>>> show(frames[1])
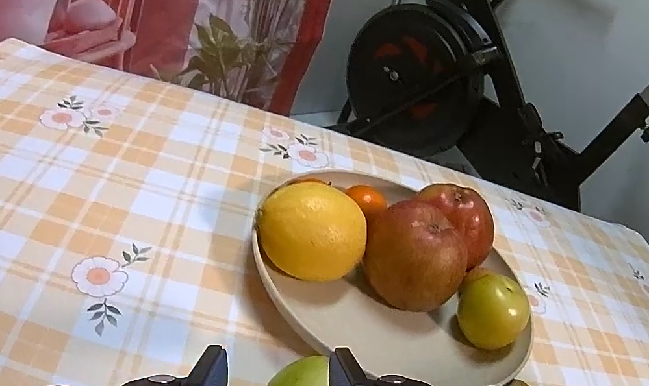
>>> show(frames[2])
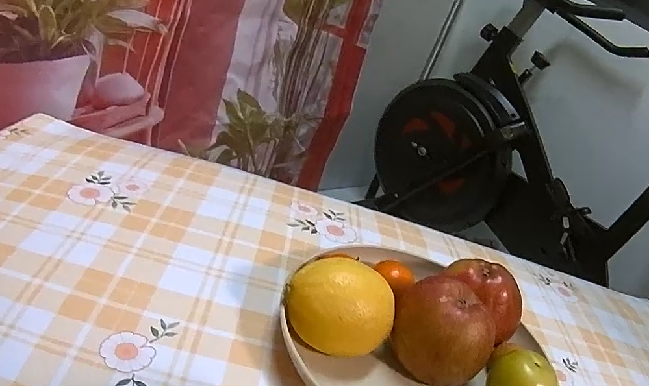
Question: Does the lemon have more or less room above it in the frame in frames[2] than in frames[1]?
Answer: more

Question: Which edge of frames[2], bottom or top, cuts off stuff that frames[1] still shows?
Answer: bottom

